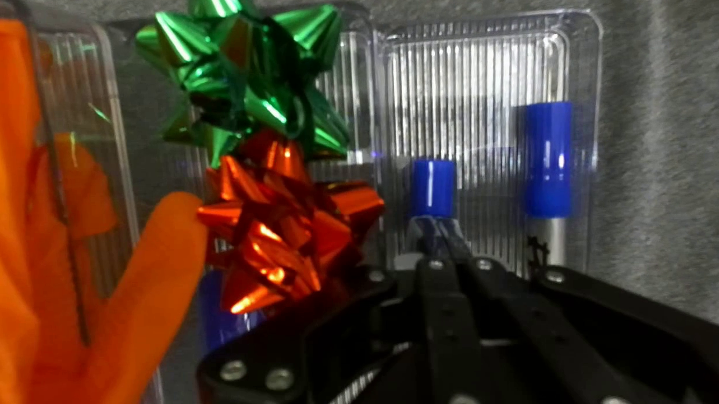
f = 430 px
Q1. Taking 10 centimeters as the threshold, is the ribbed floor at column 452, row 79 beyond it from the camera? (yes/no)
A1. yes

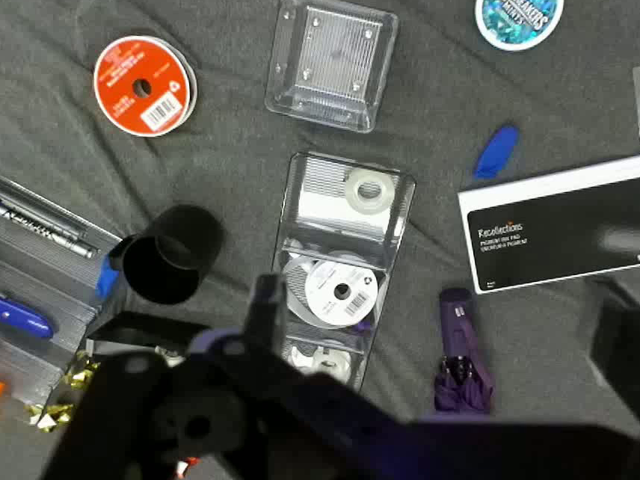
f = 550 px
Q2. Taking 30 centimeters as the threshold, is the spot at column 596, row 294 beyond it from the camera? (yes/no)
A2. no

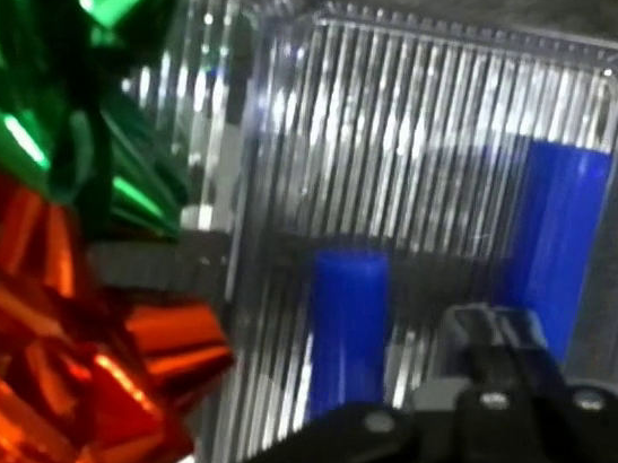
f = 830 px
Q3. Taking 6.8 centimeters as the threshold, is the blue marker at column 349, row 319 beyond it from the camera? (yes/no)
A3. yes

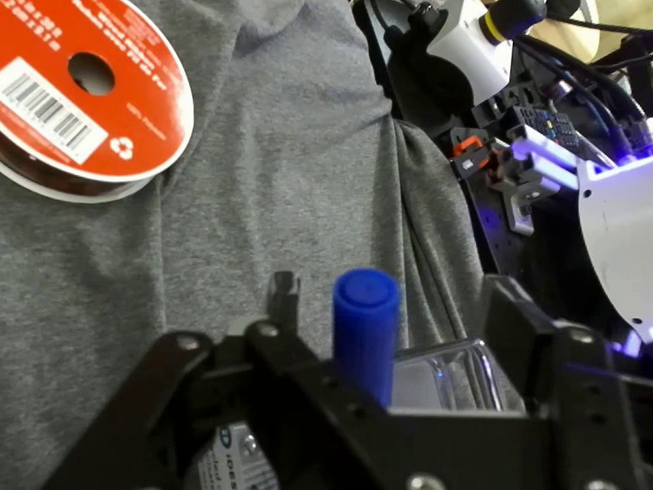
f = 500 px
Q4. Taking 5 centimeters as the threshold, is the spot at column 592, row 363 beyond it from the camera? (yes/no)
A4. yes

